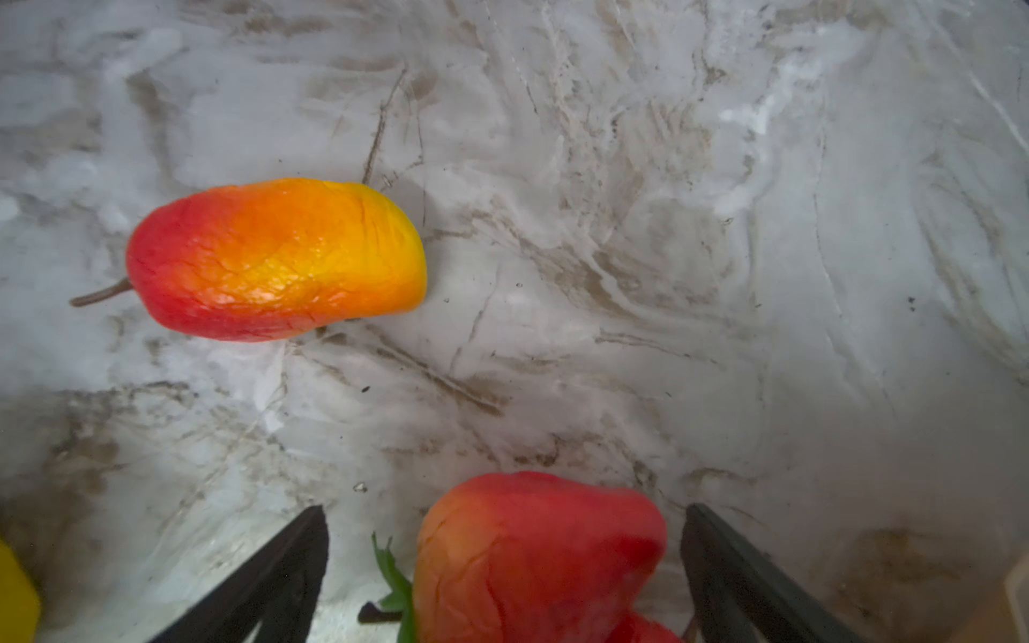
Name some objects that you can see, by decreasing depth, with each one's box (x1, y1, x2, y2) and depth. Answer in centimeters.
1. red yellow toy mango: [107, 178, 427, 342], 9.8 cm
2. red yellow toy mango: [412, 472, 667, 643], 8.6 cm

